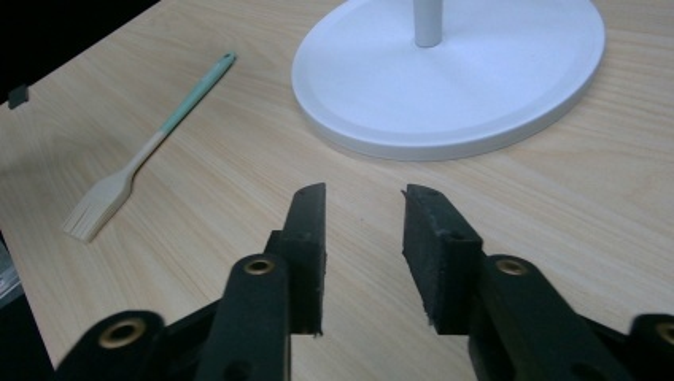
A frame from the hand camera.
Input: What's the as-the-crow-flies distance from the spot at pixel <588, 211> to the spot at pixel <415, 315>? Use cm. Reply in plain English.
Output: The spot at pixel <588, 211> and the spot at pixel <415, 315> are 9.4 centimetres apart.
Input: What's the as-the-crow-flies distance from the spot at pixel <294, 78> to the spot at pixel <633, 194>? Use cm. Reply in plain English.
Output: The spot at pixel <294, 78> and the spot at pixel <633, 194> are 21.6 centimetres apart.
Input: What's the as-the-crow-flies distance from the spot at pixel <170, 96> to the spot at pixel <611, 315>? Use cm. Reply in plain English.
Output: The spot at pixel <170, 96> and the spot at pixel <611, 315> are 34.4 centimetres apart.
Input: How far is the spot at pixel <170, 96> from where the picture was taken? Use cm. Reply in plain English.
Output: From the lens, the spot at pixel <170, 96> is about 31.6 centimetres away.
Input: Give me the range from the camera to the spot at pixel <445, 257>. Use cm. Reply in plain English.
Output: The distance between the lens and the spot at pixel <445, 257> is 7.4 centimetres.
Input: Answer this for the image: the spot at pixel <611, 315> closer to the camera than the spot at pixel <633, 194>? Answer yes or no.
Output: Yes.
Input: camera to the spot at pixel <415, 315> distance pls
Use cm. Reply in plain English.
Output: The estimated depth of the spot at pixel <415, 315> from the camera is 15.3 centimetres.
